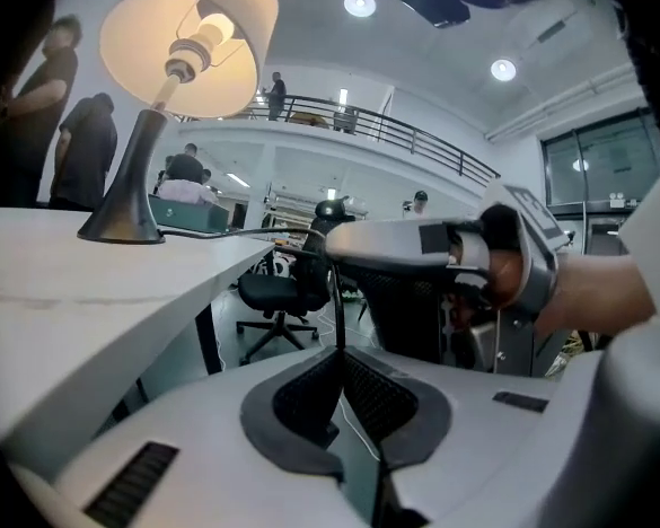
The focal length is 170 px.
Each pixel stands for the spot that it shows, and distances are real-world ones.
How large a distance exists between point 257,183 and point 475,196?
439.8 centimetres

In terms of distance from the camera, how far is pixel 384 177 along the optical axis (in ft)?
10.119

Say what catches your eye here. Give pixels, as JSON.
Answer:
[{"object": "cord", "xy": [336, 297]}, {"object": "bench", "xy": [45, 292]}]

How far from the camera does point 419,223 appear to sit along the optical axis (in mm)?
90

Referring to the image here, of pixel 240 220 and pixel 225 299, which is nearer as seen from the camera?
pixel 225 299

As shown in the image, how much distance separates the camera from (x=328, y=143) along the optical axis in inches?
104.16

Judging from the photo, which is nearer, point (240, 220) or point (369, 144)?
point (369, 144)

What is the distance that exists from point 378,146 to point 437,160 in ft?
4.782

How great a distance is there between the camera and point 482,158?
2.941m

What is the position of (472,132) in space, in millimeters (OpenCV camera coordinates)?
(3579, -3391, 2875)

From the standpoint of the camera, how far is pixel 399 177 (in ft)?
9.419

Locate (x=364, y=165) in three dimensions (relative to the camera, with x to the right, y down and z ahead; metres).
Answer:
(0.612, -1.776, 2.769)

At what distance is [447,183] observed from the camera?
2797 mm

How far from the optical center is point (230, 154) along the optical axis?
323.4 centimetres

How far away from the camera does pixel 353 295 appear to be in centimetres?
256.3

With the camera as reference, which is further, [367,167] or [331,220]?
[367,167]

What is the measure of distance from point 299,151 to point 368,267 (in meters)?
3.405

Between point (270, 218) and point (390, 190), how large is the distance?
2.746 meters
